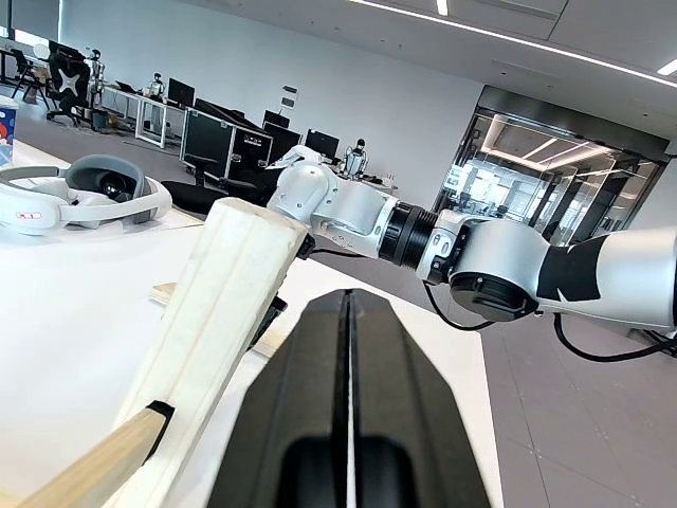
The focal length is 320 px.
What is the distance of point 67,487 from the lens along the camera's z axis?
0.250ft

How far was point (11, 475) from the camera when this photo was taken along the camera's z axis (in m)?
0.198

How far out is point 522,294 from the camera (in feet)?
0.899

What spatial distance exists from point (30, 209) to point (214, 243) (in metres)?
0.527

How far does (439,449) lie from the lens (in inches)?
2.03

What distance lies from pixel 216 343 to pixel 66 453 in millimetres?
195

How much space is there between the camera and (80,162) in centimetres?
62.0

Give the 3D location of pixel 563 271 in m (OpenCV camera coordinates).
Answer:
(0.177, -0.005, 0.262)

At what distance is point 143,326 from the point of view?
0.387m

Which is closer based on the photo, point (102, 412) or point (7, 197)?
point (102, 412)

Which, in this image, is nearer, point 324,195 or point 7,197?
point 324,195

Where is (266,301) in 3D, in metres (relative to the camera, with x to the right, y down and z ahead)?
(-0.034, 0.010, 0.136)

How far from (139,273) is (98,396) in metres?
0.258

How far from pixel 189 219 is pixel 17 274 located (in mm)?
390

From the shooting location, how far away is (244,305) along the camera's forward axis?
13.3 centimetres

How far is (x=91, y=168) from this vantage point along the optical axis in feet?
2.088

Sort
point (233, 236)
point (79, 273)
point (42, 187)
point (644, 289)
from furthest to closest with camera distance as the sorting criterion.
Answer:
point (42, 187) > point (79, 273) > point (644, 289) > point (233, 236)
